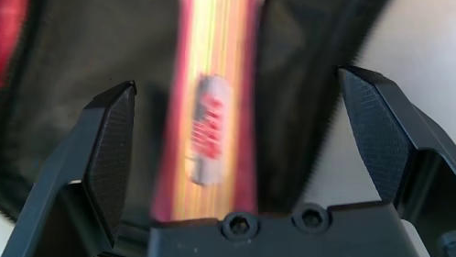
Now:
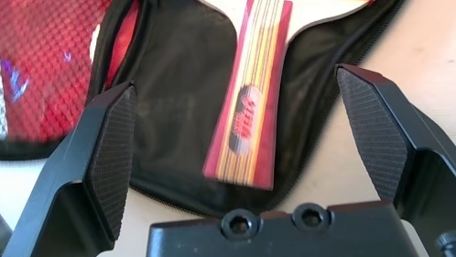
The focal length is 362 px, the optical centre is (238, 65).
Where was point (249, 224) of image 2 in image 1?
on the gripper
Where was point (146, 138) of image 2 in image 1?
hidden
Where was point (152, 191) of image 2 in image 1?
hidden
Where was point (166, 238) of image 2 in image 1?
on the gripper
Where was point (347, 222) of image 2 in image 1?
on the gripper
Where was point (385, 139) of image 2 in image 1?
on the gripper
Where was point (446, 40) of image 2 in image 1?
out of view
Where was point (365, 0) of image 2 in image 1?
out of view
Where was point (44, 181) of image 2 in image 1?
on the gripper
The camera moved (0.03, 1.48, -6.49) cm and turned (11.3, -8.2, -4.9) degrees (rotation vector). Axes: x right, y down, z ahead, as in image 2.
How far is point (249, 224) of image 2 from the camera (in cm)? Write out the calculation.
Match in image 1: it moves with the camera, so can't triangulate
Depth ~ 6.0 cm
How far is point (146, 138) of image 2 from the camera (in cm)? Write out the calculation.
Match in image 1: hidden, so can't triangulate
Depth ~ 20.7 cm
